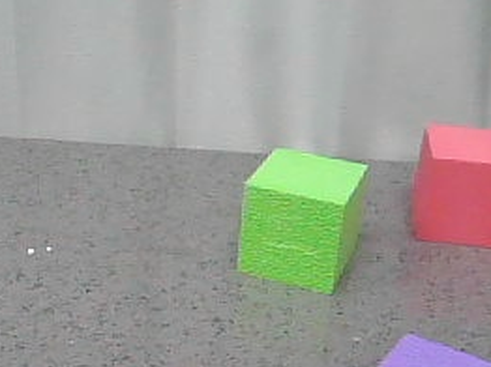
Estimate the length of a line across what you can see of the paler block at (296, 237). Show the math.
True size: about 8.1 cm
Edge pixels: (288, 283), (313, 154)
Size in the image = sqrt((313 - 288)^2 + (283 - 154)^2) = 131 px
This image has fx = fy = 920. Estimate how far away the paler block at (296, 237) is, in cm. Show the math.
Depth = focal length * true size / size in the image = 920 * 8.1 / 131 = 56.9 cm
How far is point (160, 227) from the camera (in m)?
0.607
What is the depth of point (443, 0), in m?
0.668
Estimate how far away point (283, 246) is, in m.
0.541
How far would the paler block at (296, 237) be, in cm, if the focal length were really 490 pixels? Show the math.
Depth = focal length * true size / size in the image = 490 * 8.1 / 131 = 30.3 cm
